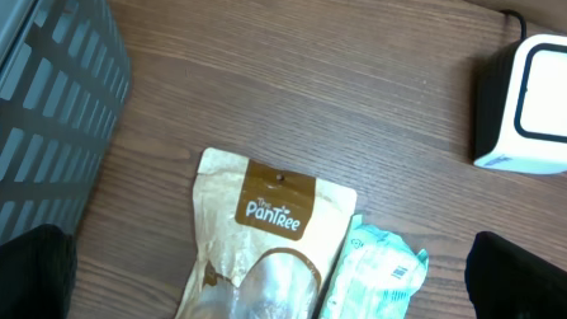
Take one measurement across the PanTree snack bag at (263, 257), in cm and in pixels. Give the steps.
Real span ≈ 12.2 cm
Edge pixels: (197, 241), (328, 274)
Span in pixels = √((328 - 197)² + (274 - 241)²) = 135 px
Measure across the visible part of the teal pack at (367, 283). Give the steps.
Real span ≈ 7.4 cm
Edge pixels: (334, 272), (409, 299)
Span in pixels = √((409 - 334)² + (299 - 272)²) = 80 px
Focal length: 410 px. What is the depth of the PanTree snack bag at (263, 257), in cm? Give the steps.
Depth = focal length × real span / span in pixels = 410 × 12.2 / 135 = 37.1 cm
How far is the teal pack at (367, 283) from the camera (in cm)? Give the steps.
Depth = focal length × real span / span in pixels = 410 × 7.4 / 80 = 37.9 cm
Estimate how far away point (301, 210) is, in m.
0.38
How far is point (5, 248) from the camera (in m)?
0.08
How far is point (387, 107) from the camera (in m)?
0.43
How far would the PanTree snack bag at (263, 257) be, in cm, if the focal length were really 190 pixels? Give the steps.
Depth = focal length × real span / span in pixels = 190 × 12.2 / 135 = 17.2 cm
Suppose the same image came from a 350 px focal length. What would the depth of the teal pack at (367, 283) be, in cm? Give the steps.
Depth = focal length × real span / span in pixels = 350 × 7.4 / 80 = 32.4 cm
